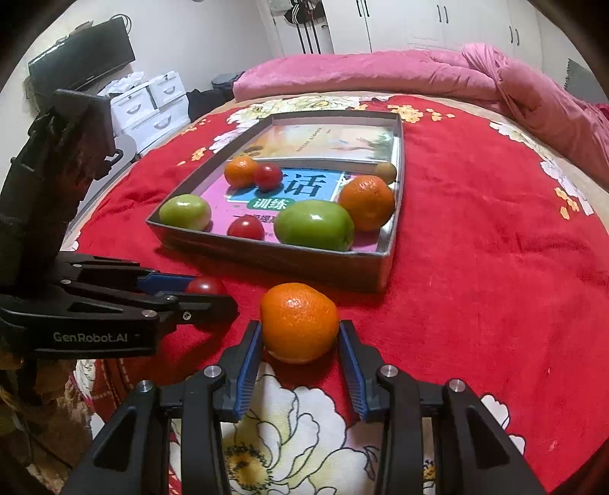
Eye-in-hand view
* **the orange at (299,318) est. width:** 3.6 centimetres
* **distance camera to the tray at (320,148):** 26.1 centimetres
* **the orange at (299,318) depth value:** 9.9 centimetres
